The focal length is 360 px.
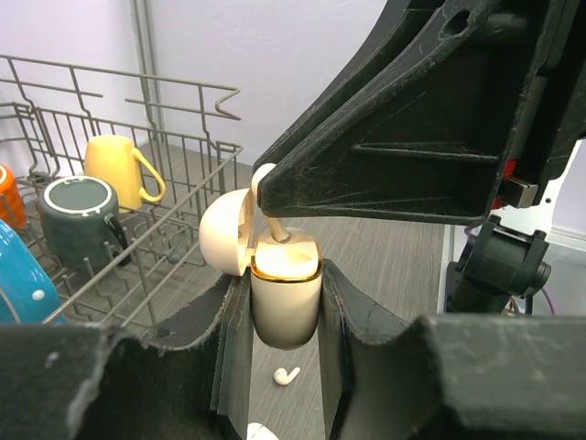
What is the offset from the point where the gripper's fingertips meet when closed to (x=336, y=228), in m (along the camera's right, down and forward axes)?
(0.079, -0.006, 0.491)

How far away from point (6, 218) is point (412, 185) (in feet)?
1.832

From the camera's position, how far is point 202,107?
1.581 ft

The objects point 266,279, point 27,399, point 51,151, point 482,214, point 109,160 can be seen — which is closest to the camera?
point 27,399

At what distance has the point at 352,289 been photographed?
0.344 feet

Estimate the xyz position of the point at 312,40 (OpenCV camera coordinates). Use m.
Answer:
(0.036, -0.347, 0.685)

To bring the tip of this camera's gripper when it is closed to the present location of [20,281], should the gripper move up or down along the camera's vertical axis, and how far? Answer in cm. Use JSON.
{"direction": "down", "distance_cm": 2.4}

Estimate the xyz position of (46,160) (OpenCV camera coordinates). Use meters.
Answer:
(-0.455, -0.112, 0.654)

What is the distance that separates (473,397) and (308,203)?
0.098 meters

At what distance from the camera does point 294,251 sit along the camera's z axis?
11.6cm

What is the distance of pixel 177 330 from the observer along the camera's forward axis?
7.5cm

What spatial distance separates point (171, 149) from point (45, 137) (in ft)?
0.920

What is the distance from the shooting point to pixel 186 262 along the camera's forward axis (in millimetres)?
530

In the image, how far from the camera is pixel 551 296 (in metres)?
0.537

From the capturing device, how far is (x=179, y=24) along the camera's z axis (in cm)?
76.9

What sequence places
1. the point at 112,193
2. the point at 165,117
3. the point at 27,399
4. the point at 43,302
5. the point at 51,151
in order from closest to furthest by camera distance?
the point at 27,399
the point at 43,302
the point at 112,193
the point at 51,151
the point at 165,117

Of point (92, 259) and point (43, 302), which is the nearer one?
point (43, 302)

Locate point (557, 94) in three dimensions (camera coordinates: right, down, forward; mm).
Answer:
(83, -40, 112)

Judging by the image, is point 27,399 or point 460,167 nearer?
point 27,399

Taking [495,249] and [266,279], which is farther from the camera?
[495,249]

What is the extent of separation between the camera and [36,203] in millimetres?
597

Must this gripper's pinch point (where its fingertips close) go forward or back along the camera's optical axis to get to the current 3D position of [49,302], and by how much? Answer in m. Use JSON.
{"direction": "forward", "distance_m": 0.116}

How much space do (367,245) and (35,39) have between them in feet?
2.197

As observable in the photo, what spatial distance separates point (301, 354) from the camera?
42.3cm

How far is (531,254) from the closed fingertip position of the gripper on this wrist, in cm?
34.9

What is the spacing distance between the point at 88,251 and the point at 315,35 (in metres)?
0.545

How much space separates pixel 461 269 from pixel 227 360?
436mm
